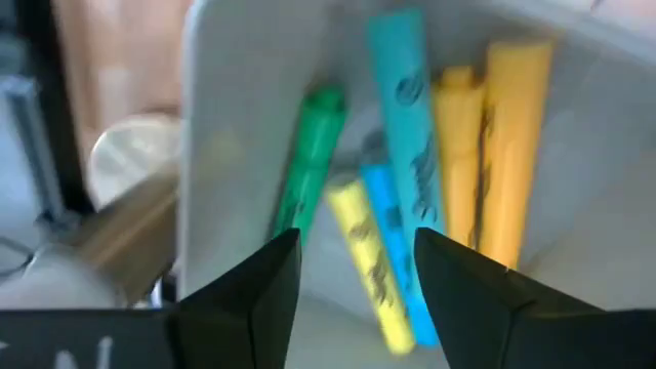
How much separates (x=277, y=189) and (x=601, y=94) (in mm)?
130

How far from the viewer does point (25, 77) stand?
15.0 cm

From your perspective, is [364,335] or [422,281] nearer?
[422,281]

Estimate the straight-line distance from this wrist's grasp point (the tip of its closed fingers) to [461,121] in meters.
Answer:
0.056

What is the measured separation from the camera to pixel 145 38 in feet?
0.489

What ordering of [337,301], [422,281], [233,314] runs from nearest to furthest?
[233,314]
[422,281]
[337,301]

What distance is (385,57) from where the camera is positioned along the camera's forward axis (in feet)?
0.358

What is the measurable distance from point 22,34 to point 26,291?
11.3 centimetres

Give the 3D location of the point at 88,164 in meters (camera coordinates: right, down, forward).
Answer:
(-0.153, -0.014, 0.208)

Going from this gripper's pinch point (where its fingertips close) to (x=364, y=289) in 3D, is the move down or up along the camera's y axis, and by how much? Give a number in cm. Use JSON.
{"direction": "down", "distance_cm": 4.3}

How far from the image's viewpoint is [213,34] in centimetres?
6.4

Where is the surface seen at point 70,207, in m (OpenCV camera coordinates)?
(-0.169, 0.013, 0.213)

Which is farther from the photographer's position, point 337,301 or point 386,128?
point 337,301

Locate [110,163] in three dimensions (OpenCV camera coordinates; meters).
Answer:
(-0.120, -0.013, 0.179)

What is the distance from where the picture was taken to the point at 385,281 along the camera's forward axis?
0.529ft

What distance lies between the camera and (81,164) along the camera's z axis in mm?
206

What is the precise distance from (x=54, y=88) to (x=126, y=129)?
43 millimetres

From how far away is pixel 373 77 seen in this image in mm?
130

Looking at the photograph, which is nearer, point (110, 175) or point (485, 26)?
point (485, 26)

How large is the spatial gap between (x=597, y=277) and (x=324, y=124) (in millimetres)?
150

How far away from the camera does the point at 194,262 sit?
0.106m

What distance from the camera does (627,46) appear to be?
0.351 ft

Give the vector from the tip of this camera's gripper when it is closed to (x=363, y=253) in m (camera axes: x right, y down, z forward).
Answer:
(0.005, 0.011, 0.043)

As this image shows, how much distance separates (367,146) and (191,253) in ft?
0.273

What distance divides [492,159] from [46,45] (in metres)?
0.203

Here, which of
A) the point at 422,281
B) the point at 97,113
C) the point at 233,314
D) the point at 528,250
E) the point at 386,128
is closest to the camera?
the point at 233,314

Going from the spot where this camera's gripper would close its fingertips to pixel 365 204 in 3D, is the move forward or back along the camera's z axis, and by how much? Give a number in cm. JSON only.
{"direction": "forward", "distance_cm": 3.4}
